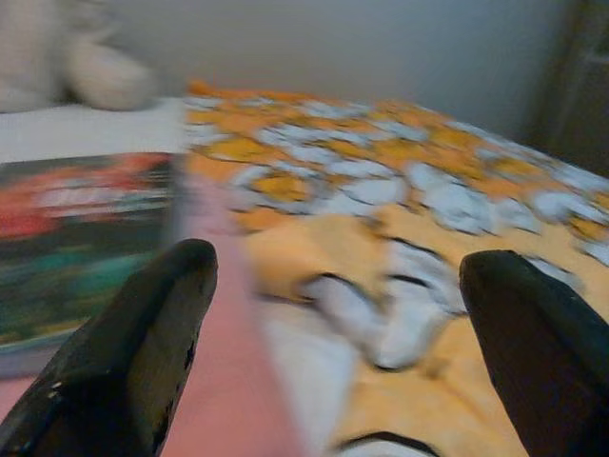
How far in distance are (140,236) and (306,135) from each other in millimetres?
692

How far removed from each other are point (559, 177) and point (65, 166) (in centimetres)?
84.1

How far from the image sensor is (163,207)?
274 millimetres

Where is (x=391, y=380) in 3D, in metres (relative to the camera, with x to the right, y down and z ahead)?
(0.064, 0.116, 0.295)

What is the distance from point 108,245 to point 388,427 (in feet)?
0.711

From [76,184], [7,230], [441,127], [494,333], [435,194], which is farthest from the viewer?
[441,127]

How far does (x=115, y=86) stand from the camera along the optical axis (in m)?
0.929

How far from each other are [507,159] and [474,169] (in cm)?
13.4

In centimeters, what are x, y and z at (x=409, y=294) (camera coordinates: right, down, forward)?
(9.6, 6.2, 36.5)

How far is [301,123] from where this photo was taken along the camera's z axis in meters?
0.968

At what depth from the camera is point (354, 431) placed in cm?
25.9

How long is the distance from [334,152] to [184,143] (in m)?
0.312

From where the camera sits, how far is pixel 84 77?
0.923m

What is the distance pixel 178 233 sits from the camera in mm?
270

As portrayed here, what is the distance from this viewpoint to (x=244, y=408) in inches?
7.77

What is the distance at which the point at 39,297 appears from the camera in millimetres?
191

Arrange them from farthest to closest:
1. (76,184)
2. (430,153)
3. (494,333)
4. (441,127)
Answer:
(441,127) > (430,153) > (76,184) > (494,333)

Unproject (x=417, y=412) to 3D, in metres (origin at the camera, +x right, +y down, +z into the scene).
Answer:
(0.076, 0.128, 0.268)

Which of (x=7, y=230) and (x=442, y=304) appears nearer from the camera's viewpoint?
(x=7, y=230)

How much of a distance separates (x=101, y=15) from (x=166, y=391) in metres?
1.117

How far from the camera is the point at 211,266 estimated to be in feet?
0.331

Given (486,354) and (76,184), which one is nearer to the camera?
(486,354)

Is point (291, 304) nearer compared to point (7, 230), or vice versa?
point (7, 230)
